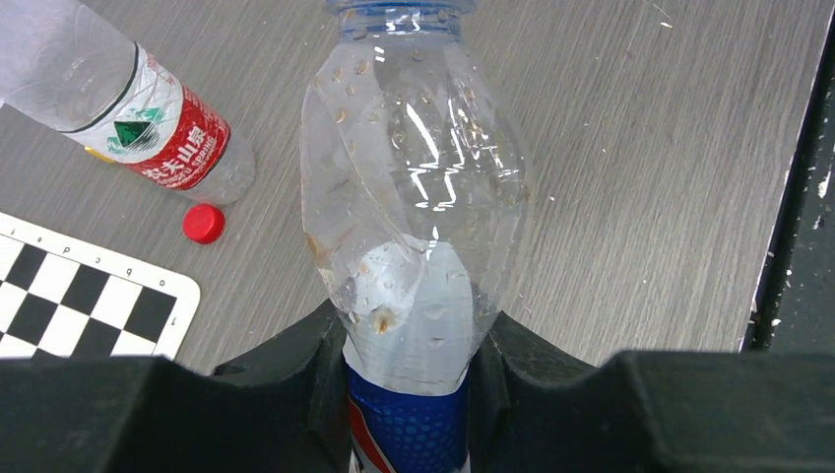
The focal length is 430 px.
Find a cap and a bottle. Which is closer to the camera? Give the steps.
Cap: at (204, 221), depth ≈ 33.4 cm
Bottle: at (82, 79), depth ≈ 21.3 cm
Comparison: 21.3 < 33.4
Answer: bottle
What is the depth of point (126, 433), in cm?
3.2
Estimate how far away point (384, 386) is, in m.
0.09
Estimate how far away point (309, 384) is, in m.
0.07
